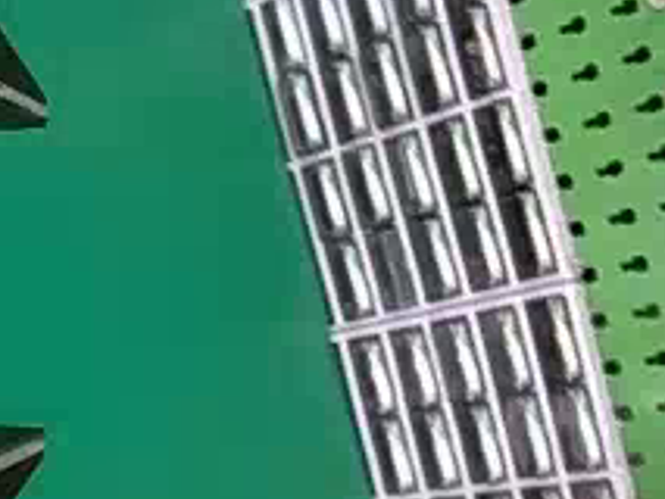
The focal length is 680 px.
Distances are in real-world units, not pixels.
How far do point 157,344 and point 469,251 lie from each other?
0.954 ft

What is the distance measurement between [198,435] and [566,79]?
0.508 metres

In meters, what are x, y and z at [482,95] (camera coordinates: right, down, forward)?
(0.128, -0.132, 0.582)

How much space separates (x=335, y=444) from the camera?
0.602 meters

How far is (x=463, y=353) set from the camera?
597 millimetres

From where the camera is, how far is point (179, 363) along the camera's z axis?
0.440 m

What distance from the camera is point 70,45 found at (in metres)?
0.416

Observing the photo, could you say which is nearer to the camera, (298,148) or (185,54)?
(185,54)

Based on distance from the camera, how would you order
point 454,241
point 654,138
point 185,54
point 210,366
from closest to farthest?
1. point 210,366
2. point 185,54
3. point 454,241
4. point 654,138

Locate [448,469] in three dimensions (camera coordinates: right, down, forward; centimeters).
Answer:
(10.5, 20.1, 60.6)

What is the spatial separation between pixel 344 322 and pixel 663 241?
12.90 inches

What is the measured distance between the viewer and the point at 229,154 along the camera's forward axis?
56.2cm

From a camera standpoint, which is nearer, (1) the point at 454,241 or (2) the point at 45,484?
(2) the point at 45,484

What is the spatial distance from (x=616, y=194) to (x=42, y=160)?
1.785 feet

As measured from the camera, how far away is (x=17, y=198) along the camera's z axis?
350 millimetres

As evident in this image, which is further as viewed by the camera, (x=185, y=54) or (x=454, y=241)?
(x=454, y=241)

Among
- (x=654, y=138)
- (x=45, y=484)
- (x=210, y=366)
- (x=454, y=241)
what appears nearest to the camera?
(x=45, y=484)

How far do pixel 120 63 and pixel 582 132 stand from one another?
1.512 feet

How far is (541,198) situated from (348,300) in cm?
19.9

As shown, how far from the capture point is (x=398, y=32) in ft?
1.962

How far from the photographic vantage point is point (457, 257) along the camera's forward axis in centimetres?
59.3

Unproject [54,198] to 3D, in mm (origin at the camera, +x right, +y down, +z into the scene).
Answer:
(-154, -28, 375)

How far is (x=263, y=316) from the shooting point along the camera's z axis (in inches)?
21.51
